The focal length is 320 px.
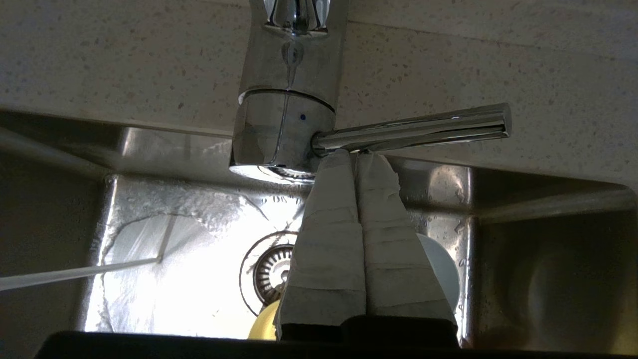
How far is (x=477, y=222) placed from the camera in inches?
15.96

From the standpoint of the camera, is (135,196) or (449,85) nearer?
(449,85)

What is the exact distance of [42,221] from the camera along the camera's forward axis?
323 millimetres

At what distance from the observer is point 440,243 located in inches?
15.96

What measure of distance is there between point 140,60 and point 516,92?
24.1 centimetres

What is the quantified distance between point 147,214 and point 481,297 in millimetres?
420

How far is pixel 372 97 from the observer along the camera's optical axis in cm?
21.0

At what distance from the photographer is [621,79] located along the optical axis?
218 millimetres

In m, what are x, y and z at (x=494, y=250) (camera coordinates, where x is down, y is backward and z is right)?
(0.081, -0.378, 0.206)

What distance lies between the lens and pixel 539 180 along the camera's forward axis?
0.23 metres

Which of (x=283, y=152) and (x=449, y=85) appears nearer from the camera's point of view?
(x=283, y=152)

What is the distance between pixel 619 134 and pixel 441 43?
13.3 cm

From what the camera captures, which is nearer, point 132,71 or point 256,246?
point 132,71

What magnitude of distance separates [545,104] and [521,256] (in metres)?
0.19

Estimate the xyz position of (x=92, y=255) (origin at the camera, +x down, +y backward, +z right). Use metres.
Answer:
(0.089, -0.390, -0.271)

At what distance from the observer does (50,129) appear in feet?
0.77

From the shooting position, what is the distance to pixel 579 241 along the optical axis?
0.26 m

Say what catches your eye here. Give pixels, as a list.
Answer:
- faucet lever (413,130)
